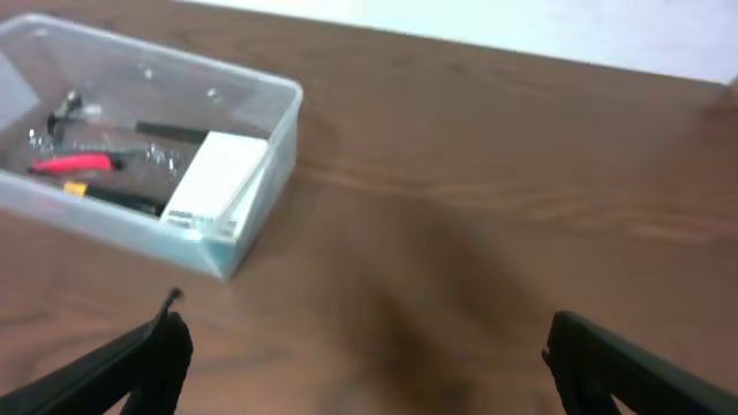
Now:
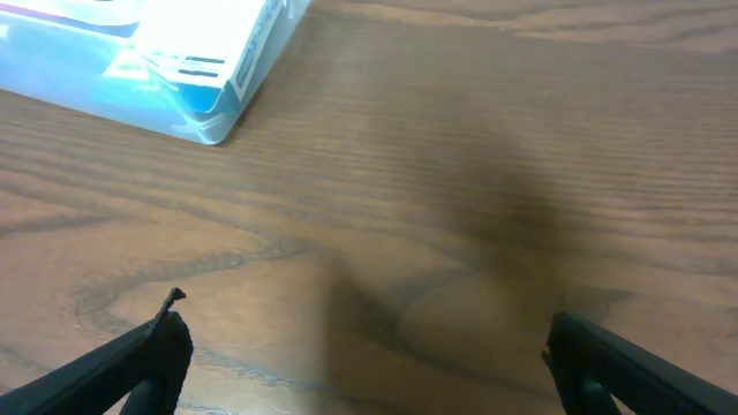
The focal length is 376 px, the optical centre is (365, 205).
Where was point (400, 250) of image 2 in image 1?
[346, 354]
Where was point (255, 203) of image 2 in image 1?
[252, 321]
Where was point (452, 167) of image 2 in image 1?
[382, 296]
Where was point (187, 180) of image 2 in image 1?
[204, 303]
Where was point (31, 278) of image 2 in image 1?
hidden
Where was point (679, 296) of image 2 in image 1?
[513, 383]
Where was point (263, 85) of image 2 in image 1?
[258, 235]
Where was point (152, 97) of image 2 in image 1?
[187, 249]
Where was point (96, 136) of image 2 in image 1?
[138, 268]
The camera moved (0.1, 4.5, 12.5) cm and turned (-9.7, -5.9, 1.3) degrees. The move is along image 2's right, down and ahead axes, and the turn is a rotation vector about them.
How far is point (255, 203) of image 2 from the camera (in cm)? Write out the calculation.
Same point in image 1: (252, 321)
Lens distortion: small
With the camera's turn undone = (252, 321) rotated by (9.7, 5.9, -1.3) degrees = (298, 254)
Shift in y = 254 - 203 = 51 px
Pixels from centre = 254 - 205 = 49 px
Depth = (focal length * move down - pixels from centre * move ahead) / shift = (376 * 4.5 - 49 * 12.5) / 51 = (1692 - 612.5) / 51 = 1079.5 / 51 = 21.2 cm
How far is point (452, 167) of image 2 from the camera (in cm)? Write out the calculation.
Same point in image 1: (382, 296)
Lens distortion: small
With the camera's turn undone = (382, 296) rotated by (9.7, 5.9, -1.3) degrees = (422, 230)
Shift in y = 230 - 167 = 63 px
Pixels from centre = 230 - 205 = 25 px
Depth = (focal length * move down - pixels from centre * move ahead) / shift = (376 * 4.5 - 25 * 12.5) / 63 = (1692 - 312.5) / 63 = 1379.5 / 63 = 21.9 cm
